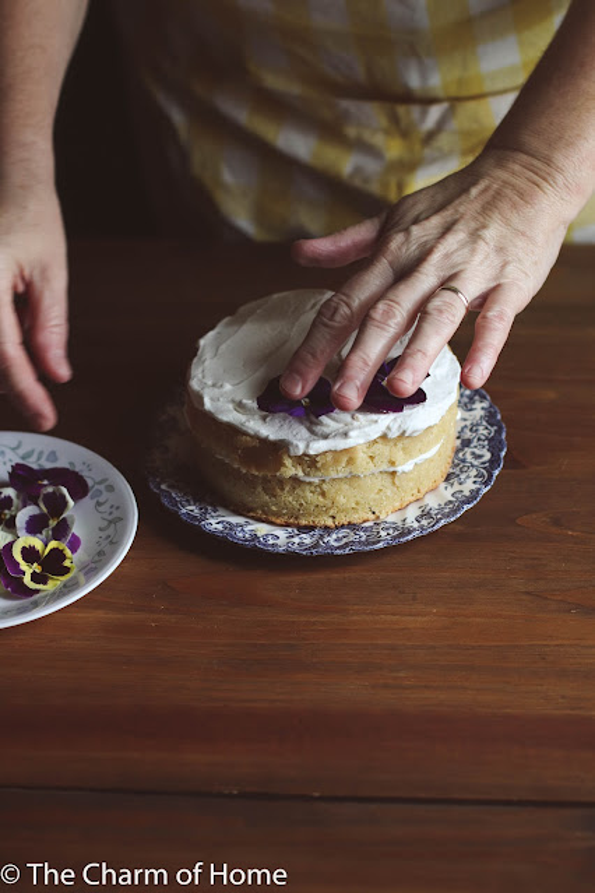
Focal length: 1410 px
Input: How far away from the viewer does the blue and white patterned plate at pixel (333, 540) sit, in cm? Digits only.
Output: 87
